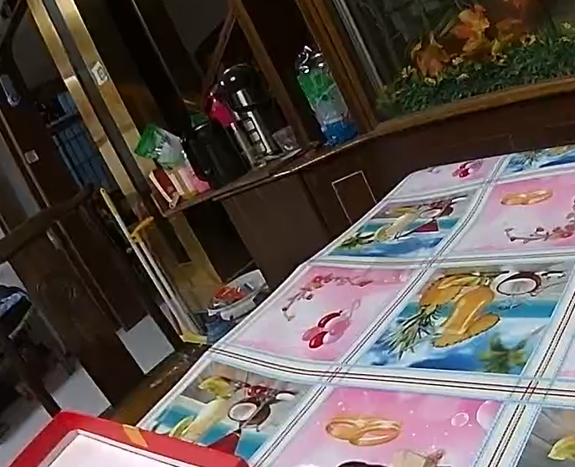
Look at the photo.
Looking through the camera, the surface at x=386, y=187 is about 1.5 metres away.
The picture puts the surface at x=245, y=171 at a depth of 1.9 metres.
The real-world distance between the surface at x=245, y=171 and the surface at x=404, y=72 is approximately 0.7 metres.
